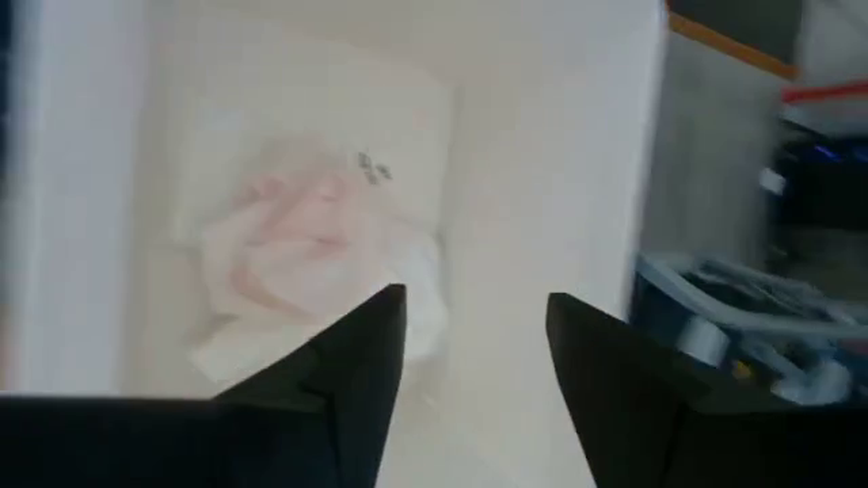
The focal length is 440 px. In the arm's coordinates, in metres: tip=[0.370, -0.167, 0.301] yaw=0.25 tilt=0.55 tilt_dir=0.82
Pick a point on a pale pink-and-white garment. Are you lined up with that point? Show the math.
Pale pink-and-white garment: pixel (319, 258)
Going straight down, the gripper lands at: (291, 249)
Gap right in the image ≈ 0.021 m
Gap up in the image ≈ -0.008 m
Image right, in the arm's axes = (cos(yaw), sin(yaw)) = (cos(0.25), sin(0.25)) = (0.969, 0.247)
Image up, in the arm's axes = (-sin(yaw), cos(yaw)) = (-0.247, 0.969)
Move = gap right * image right + gap up * image up = 0.021 * (0.969, 0.247) + (-0.008) * (-0.247, 0.969) = (0.022, -0.003) m
Target = tip + move = (0.370, -0.167) + (0.022, -0.003) = (0.392, -0.170) m
Distance to move = sqrt(0.022^2 + (-0.003)^2) = 0.022 m
Lined up (within 0.02 m)? 0.022 >= 0.02, so no
